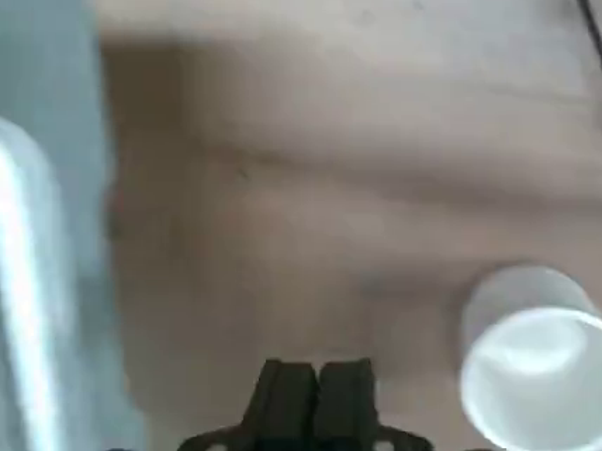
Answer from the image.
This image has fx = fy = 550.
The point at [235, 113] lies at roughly 37.4 cm from the camera.
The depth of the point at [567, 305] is 28.7 cm.
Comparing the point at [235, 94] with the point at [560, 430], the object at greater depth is the point at [235, 94].
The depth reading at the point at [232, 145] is 38.1 cm.
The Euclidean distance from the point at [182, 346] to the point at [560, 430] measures 27.6 cm.
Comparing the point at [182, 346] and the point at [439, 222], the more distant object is the point at [182, 346].
